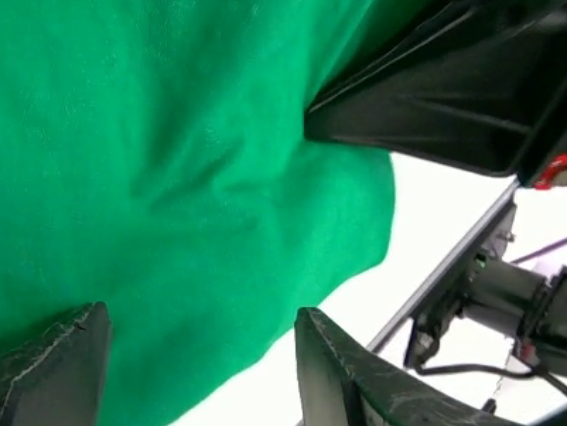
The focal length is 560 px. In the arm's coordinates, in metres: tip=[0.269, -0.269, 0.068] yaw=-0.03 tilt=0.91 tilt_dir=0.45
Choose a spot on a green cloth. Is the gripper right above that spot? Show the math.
Green cloth: at (40, 108)
Where the gripper would land: (153, 293)
Error right in the picture ≈ -0.018 m
Error up in the picture ≈ 0.054 m
Picture right, in the arm's axes = (cos(yaw), sin(yaw)) = (cos(-0.03), sin(-0.03)) = (1.000, -0.030)
Picture up, in the arm's axes = (-sin(yaw), cos(yaw)) = (0.030, 1.000)
Move = error right * picture right + error up * picture up = -0.018 * (1.000, -0.030) + 0.054 * (0.030, 1.000) = (-0.016, 0.055) m
New position = tip + move = (0.269, -0.269) + (-0.016, 0.055) = (0.253, -0.214) m
Distance to move = sqrt((-0.016)^2 + 0.055^2) = 0.057 m
Lined up (within 0.02 m)? 0.057 >= 0.02, so no
